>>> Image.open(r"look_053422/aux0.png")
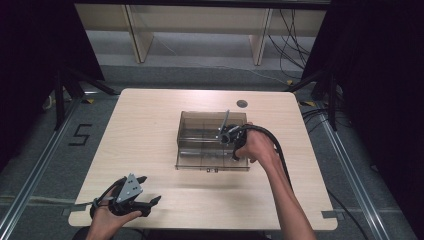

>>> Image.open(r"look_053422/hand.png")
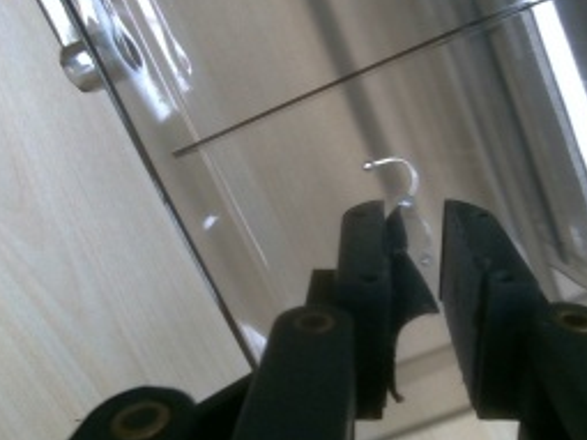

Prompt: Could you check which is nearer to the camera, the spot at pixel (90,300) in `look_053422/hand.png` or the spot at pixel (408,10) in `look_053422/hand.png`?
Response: The spot at pixel (408,10) in `look_053422/hand.png`, I think.

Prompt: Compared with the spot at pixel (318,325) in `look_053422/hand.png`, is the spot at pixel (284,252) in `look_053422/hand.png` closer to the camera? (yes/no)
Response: No.

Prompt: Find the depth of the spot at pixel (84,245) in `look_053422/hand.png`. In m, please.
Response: Looks like 0.204 m.

